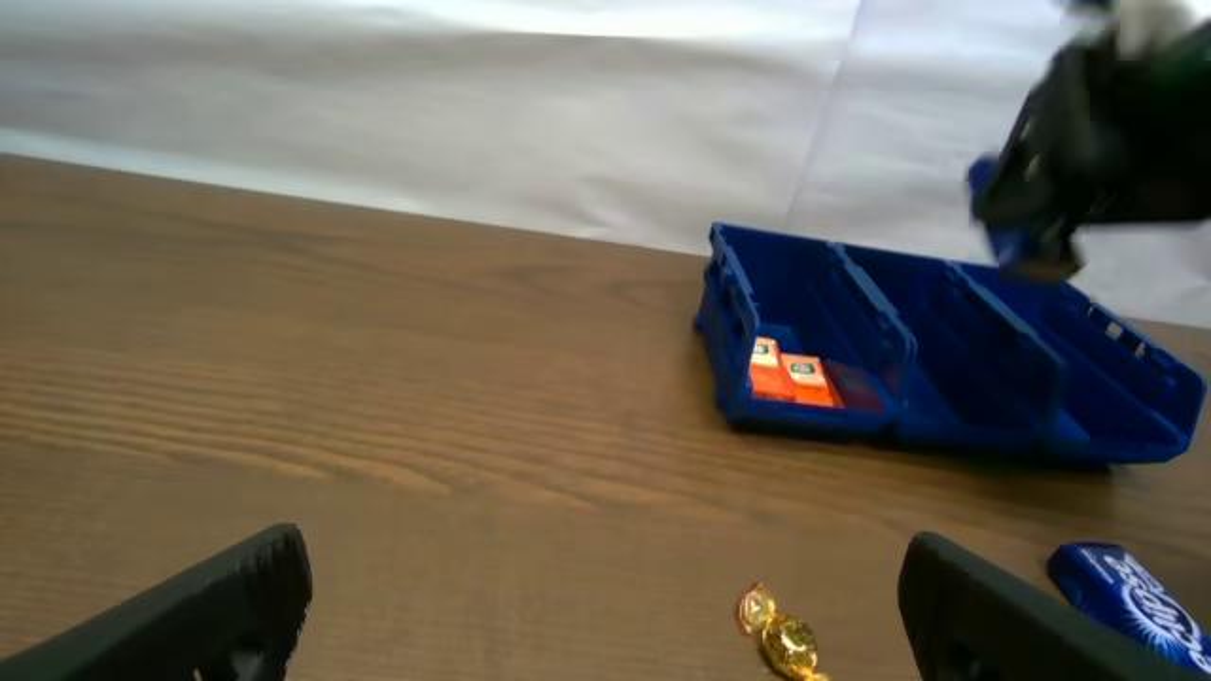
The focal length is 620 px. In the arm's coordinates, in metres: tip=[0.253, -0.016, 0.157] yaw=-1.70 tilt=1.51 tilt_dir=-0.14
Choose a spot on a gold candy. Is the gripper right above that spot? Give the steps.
Gold candy: at (782, 636)
Where the gripper would land: below the image
Error right in the image ~ 0.103 m
Error up in the image ~ 0.103 m
Image right, in the arm's axes = (cos(yaw), sin(yaw)) = (cos(-1.70), sin(-1.70)) = (-0.129, -0.992)
Image up, in the arm's axes = (-sin(yaw), cos(yaw)) = (0.992, -0.129)
Move = error right * image right + error up * image up = 0.103 * (-0.129, -0.992) + 0.103 * (0.992, -0.129) = (0.089, -0.115) m
Goal = tip + move = (0.253, -0.016) + (0.089, -0.115) = (0.342, -0.131) m
Distance to move = sqrt(0.089**2 + (-0.115)**2) = 0.145 m
Lined up (within 0.02 m)? 0.145 >= 0.02, so no
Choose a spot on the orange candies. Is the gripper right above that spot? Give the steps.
Orange candies: at (791, 375)
Where the gripper would land: below the image
Error right in the image ~ 0.135 m
Error up in the image ~ 0.276 m
Image right, in the arm's axes = (cos(yaw), sin(yaw)) = (cos(-1.70), sin(-1.70)) = (-0.129, -0.992)
Image up, in the arm's axes = (-sin(yaw), cos(yaw)) = (0.992, -0.129)
Move = error right * image right + error up * image up = 0.135 * (-0.129, -0.992) + 0.276 * (0.992, -0.129) = (0.256, -0.170) m
Goal = tip + move = (0.253, -0.016) + (0.256, -0.170) = (0.509, -0.186) m
Distance to move = sqrt(0.256**2 + (-0.170)**2) = 0.307 m
Lined up (within 0.02 m)? 0.307 >= 0.02, so no
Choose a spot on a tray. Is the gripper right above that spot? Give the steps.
Tray: at (890, 420)
Where the gripper would land: below the image
Error right in the image ~ 0.190 m
Error up in the image ~ 0.245 m
Image right, in the arm's axes = (cos(yaw), sin(yaw)) = (cos(-1.70), sin(-1.70)) = (-0.129, -0.992)
Image up, in the arm's axes = (-sin(yaw), cos(yaw)) = (0.992, -0.129)
Move = error right * image right + error up * image up = 0.190 * (-0.129, -0.992) + 0.245 * (0.992, -0.129) = (0.219, -0.220) m
Goal = tip + move = (0.253, -0.016) + (0.219, -0.220) = (0.472, -0.236) m
Distance to move = sqrt(0.219**2 + (-0.220)**2) = 0.310 m
Lined up (within 0.02 m)? 0.310 >= 0.02, so no
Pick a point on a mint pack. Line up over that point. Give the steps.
Mint pack: at (1132, 587)
Where the gripper would land: below the image
Error right in the image ~ 0.277 m
Error up in the image ~ 0.145 m
Image right, in the arm's axes = (cos(yaw), sin(yaw)) = (cos(-1.70), sin(-1.70)) = (-0.129, -0.992)
Image up, in the arm's axes = (-sin(yaw), cos(yaw)) = (0.992, -0.129)
Move = error right * image right + error up * image up = 0.277 * (-0.129, -0.992) + 0.145 * (0.992, -0.129) = (0.108, -0.293) m
Goal = tip + move = (0.253, -0.016) + (0.108, -0.293) = (0.361, -0.309) m
Distance to move = sqrt(0.108**2 + (-0.293)**2) = 0.312 m
Lined up before moving (within 0.02 m)? 0.312 >= 0.02, so no
